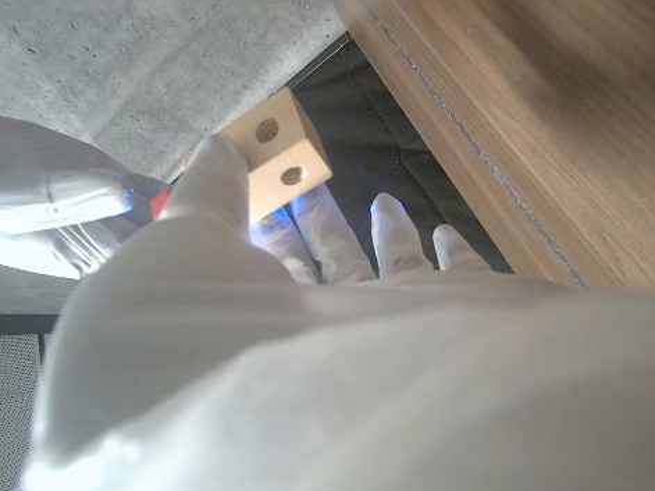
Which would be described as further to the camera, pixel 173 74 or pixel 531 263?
pixel 173 74

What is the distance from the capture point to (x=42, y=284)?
1.255m

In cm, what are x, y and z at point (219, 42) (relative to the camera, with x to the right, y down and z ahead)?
(-26.5, -46.0, 80.2)

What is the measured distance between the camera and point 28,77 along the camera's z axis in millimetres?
712

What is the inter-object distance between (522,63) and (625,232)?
11.2 cm

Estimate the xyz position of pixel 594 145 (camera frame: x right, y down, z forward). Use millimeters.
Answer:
(143, -49, 158)

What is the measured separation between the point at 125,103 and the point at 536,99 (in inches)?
36.70

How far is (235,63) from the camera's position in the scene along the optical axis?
2.805 ft

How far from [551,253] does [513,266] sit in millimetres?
217

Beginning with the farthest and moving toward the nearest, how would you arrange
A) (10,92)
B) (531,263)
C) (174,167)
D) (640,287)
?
1. (174,167)
2. (10,92)
3. (531,263)
4. (640,287)

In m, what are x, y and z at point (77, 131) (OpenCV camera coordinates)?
(-0.626, -0.262, 0.836)

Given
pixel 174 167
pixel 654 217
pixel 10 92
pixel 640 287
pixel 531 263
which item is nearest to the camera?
pixel 654 217

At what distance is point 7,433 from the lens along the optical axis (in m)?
1.129

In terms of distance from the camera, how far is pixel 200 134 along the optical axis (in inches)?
38.85

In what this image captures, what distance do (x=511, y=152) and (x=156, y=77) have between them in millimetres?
850

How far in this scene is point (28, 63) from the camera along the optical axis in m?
0.693

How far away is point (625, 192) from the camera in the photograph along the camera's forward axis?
0.506 feet

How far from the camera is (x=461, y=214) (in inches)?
23.04

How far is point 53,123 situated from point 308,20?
66.5cm

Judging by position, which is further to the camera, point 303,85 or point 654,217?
point 303,85

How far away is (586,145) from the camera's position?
165 millimetres

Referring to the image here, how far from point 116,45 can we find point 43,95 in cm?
19.7

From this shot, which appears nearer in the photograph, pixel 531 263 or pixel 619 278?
pixel 619 278
